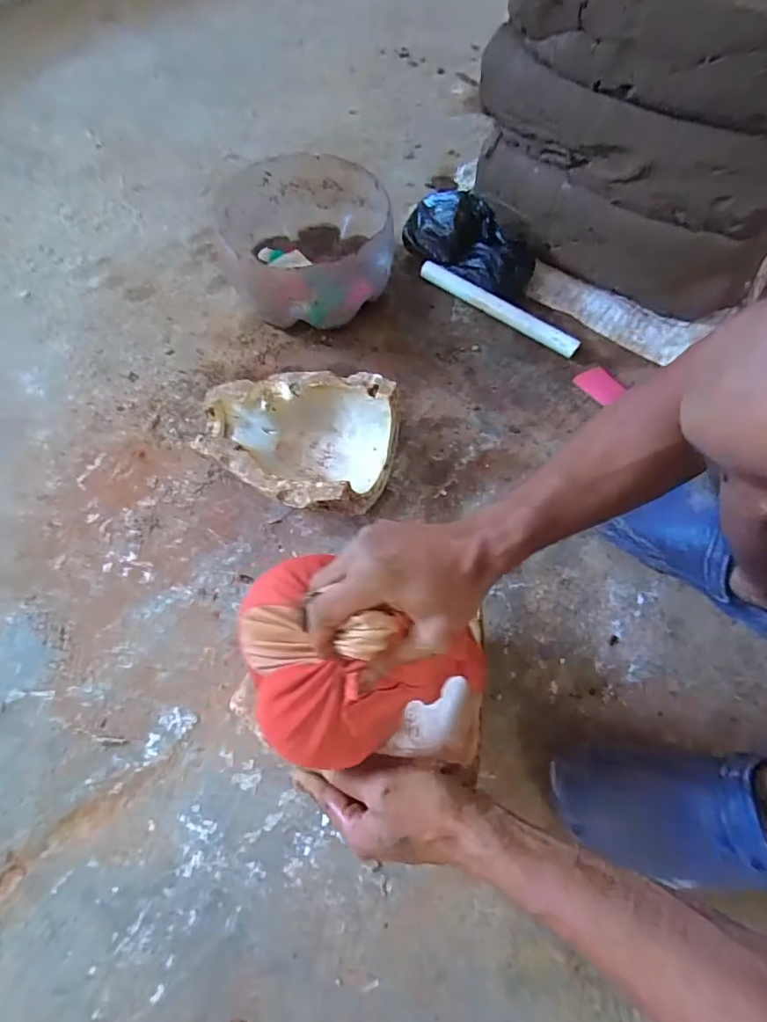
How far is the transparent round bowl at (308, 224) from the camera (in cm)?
73.2
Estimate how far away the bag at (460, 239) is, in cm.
75.8
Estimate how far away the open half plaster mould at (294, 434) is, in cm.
59.5
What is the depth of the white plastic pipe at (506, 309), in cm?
74.0
